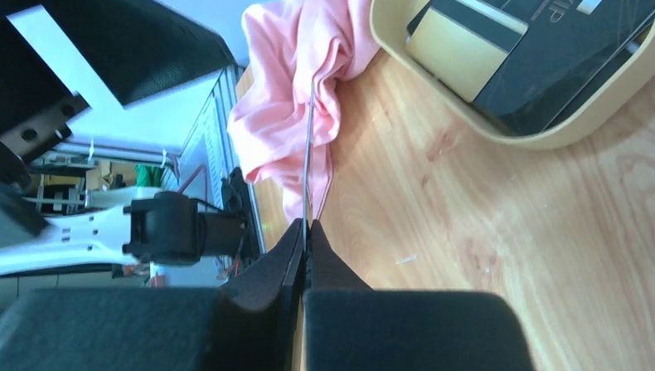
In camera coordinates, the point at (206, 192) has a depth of 65.7 centimeters.
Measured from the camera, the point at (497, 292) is 23.5 centimeters away.
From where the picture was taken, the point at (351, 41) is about 32.1 centimeters away.
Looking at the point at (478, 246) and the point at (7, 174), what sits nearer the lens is the point at (7, 174).
